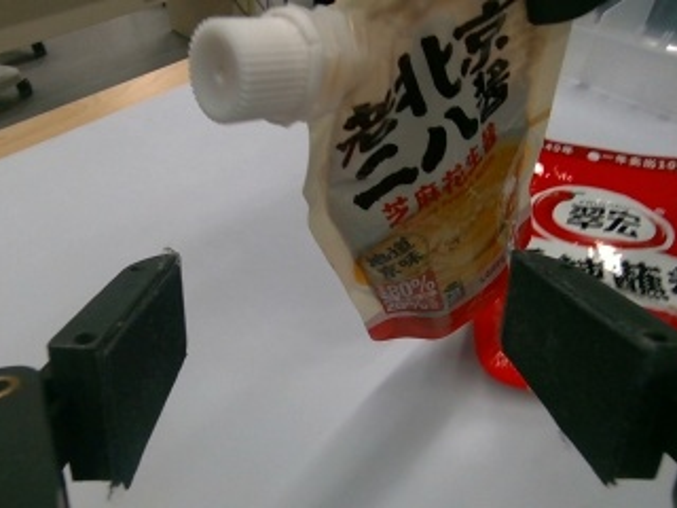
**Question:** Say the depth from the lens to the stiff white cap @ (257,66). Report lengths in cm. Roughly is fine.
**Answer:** Approx. 8 cm.

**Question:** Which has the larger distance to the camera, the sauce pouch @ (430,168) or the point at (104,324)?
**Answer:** The sauce pouch @ (430,168).

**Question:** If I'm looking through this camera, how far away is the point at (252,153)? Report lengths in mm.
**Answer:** Approx. 359 mm.

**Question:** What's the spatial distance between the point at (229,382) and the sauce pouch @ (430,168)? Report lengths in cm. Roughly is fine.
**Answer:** Approx. 15 cm.

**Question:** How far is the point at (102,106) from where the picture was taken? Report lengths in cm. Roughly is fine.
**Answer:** Approx. 44 cm.

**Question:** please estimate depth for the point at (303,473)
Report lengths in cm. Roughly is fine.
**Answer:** Approx. 20 cm.

